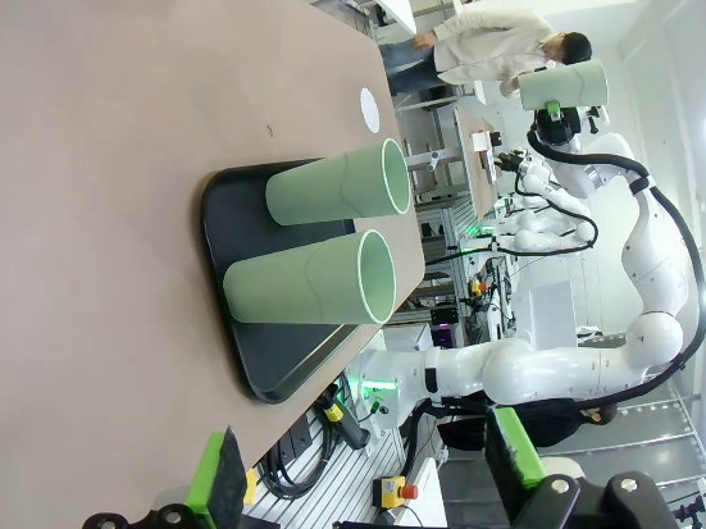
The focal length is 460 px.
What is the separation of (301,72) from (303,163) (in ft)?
0.535

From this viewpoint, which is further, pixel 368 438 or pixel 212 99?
pixel 368 438

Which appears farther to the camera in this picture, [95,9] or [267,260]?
[267,260]

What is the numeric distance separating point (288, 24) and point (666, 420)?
15.039ft

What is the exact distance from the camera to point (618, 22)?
3504mm

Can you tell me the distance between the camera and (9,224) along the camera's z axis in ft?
0.821

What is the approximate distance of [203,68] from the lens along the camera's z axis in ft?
1.500

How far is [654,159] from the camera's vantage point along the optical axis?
3940 millimetres

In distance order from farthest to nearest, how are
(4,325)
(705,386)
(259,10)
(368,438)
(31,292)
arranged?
1. (705,386)
2. (368,438)
3. (259,10)
4. (31,292)
5. (4,325)

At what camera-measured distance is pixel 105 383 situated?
31.3 centimetres

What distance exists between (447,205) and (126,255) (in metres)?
1.923

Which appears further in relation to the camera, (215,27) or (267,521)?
(267,521)

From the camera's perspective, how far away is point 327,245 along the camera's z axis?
416 millimetres

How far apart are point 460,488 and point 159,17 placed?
10.024ft

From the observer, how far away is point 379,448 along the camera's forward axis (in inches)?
43.32

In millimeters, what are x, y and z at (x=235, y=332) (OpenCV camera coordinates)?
(-118, 68, 453)

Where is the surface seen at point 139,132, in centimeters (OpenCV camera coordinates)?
(-19.0, -11.6, 37.1)

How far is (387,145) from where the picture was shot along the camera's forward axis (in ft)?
1.695

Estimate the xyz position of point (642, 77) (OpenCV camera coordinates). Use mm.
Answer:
(2938, -1910, 3824)

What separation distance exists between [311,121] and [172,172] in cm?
34.2

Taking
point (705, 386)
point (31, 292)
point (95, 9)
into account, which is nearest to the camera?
point (31, 292)

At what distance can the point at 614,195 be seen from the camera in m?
3.816

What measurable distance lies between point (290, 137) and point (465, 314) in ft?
5.612
